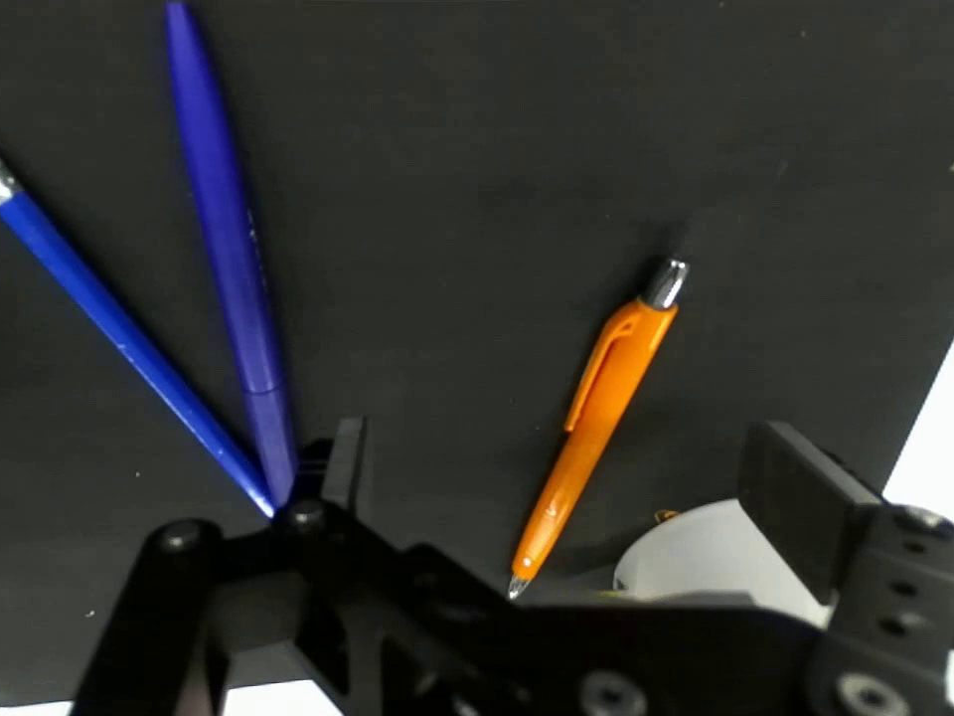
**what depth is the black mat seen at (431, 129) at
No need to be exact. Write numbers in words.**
fifteen centimetres

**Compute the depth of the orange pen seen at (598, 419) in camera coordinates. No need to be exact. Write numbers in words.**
nineteen centimetres

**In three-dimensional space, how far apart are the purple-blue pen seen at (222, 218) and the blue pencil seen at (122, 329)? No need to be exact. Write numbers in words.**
four centimetres

